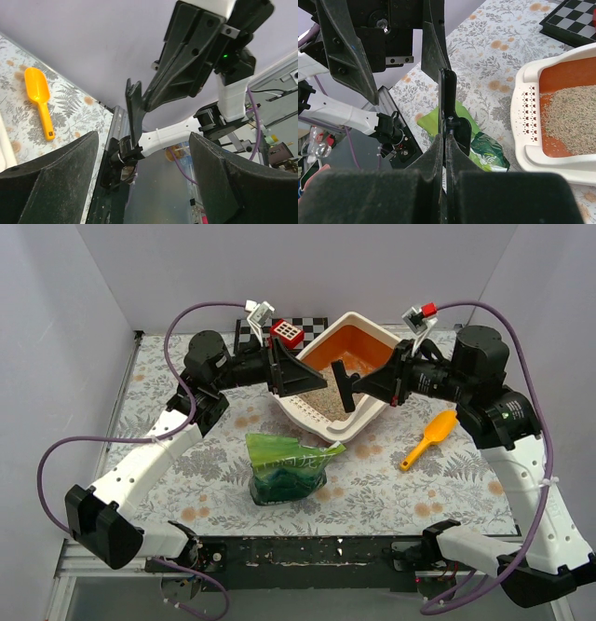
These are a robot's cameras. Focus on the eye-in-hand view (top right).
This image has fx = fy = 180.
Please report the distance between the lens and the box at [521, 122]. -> Around 41.5 cm.
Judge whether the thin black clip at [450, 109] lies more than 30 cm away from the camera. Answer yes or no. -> No.
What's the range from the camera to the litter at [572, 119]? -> Around 44.8 cm.
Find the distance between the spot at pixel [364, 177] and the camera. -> Around 3.4 cm.
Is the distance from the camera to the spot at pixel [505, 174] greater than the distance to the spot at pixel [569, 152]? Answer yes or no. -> No.
